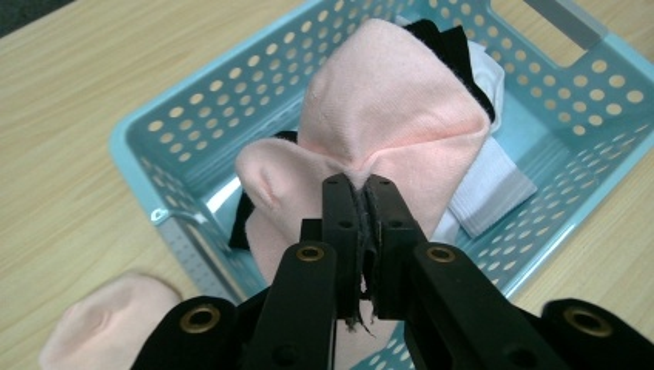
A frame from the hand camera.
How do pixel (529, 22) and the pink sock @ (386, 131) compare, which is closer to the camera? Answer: pink sock @ (386, 131)
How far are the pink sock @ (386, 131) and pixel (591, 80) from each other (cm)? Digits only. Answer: 21.5
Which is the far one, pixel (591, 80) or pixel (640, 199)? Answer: pixel (640, 199)
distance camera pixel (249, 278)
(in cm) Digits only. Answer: 23.8
